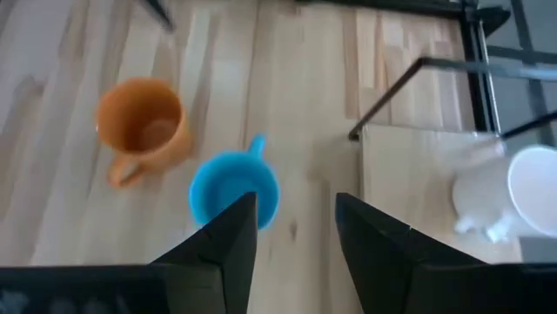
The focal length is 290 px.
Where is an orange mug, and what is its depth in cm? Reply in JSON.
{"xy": [142, 119], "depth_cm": 35.7}
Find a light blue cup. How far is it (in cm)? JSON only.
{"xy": [237, 174], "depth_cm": 34.7}
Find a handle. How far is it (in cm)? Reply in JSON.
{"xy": [256, 149], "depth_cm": 30.1}
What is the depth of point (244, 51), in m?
0.427
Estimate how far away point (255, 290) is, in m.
0.343
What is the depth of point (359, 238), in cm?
8.6
